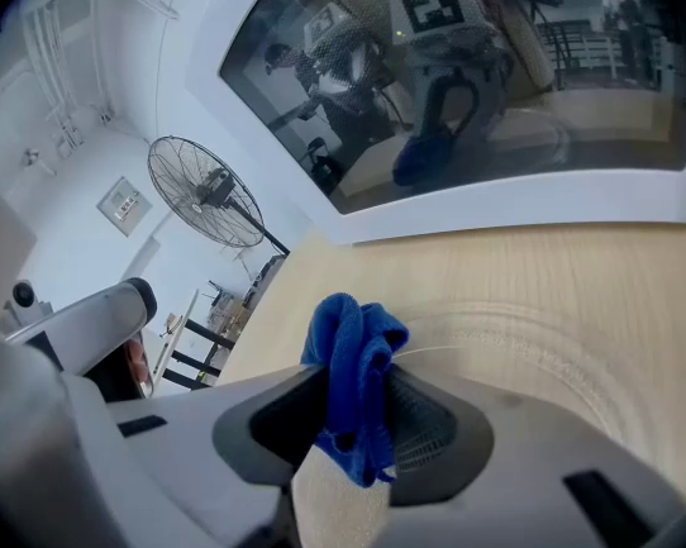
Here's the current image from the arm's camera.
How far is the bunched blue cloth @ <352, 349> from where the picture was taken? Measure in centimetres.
10.0 centimetres.
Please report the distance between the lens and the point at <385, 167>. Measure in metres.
0.125 metres.
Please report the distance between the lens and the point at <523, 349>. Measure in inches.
3.0 inches.
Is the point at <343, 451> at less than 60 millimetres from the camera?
No.
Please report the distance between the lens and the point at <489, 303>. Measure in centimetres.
10.5 centimetres.
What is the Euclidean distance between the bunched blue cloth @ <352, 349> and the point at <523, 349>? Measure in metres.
0.097 metres.
